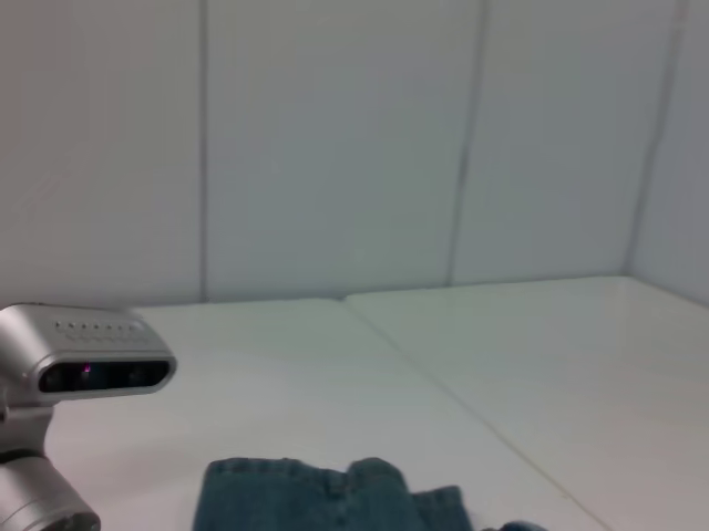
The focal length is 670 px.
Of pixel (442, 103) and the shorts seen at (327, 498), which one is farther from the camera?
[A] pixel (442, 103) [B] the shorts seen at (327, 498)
[A]
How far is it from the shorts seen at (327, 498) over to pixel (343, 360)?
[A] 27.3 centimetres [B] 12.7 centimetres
[A]
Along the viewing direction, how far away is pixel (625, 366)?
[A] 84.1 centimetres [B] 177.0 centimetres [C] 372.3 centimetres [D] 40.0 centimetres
[A]
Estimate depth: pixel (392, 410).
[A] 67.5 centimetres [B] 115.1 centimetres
[A]
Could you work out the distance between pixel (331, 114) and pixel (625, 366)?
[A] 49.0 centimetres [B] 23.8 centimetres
[A]
